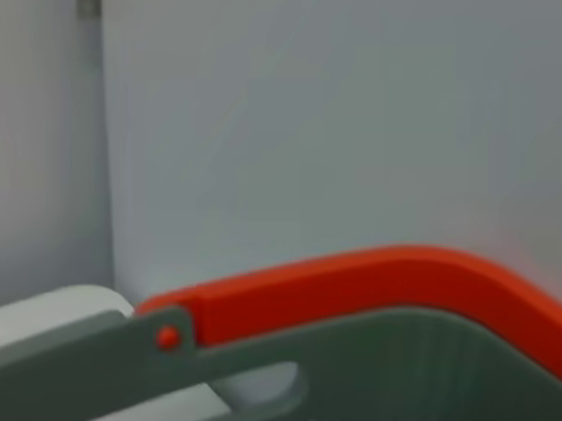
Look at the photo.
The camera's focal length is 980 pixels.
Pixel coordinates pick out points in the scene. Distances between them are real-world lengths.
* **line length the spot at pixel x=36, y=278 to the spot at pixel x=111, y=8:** 20 centimetres.
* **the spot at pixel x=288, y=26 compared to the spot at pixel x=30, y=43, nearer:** The spot at pixel x=288, y=26.
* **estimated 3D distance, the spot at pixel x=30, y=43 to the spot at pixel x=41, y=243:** 14 centimetres.
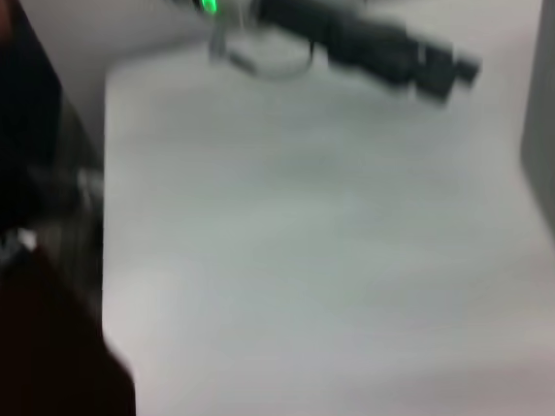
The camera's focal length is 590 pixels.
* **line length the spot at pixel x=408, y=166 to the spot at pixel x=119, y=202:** 27 centimetres.
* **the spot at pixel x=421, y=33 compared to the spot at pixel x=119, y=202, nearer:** The spot at pixel x=119, y=202.
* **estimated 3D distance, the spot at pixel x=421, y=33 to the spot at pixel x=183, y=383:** 47 centimetres.
